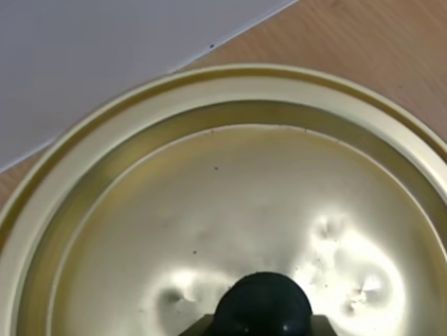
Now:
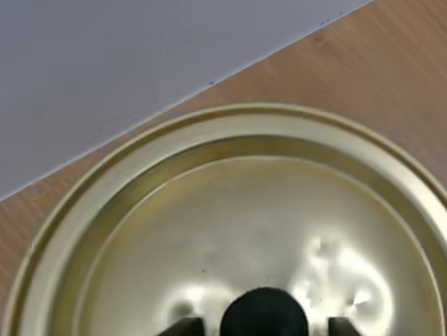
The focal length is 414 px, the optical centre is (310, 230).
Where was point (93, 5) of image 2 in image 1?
out of view
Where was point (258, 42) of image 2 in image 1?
out of view
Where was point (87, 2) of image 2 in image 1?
out of view
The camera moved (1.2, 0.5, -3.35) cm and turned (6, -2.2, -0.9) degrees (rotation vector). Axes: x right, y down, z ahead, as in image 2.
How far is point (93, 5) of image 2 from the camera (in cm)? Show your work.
In image 1: out of view, so can't triangulate
Depth: about 23.6 cm
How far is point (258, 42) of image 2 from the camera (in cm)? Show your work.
In image 1: out of view, so can't triangulate
Depth: about 24.5 cm
